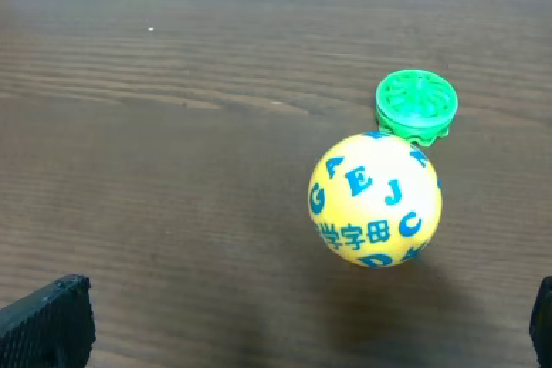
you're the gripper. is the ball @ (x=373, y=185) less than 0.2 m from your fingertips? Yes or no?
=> yes
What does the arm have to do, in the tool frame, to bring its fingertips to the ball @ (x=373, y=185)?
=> right by 0.030 m / down by 0.034 m / forward by 0.100 m
